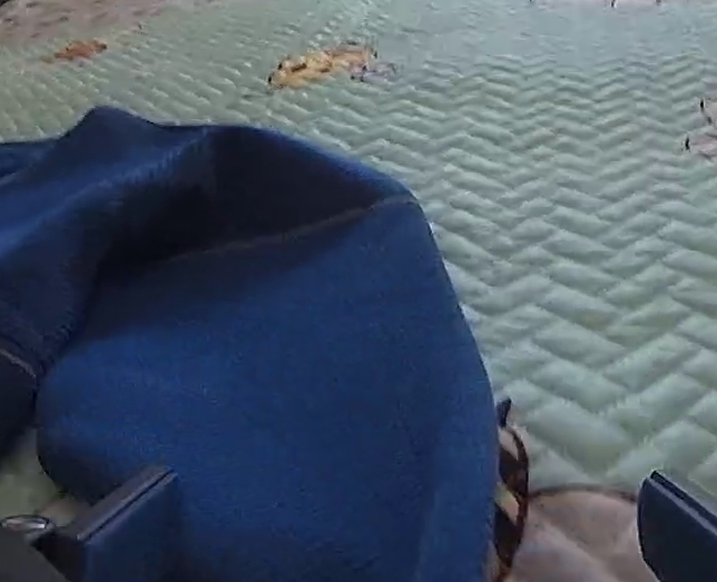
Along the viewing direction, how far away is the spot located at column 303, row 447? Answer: 0.190m
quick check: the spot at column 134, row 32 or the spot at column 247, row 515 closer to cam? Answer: the spot at column 247, row 515
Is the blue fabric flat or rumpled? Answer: Rumpled
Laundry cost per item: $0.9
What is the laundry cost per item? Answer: $0.9
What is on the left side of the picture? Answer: Dark blue fabric, possibly a garment
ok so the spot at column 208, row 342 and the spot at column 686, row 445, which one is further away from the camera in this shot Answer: the spot at column 208, row 342
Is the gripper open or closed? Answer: The gripper is open.
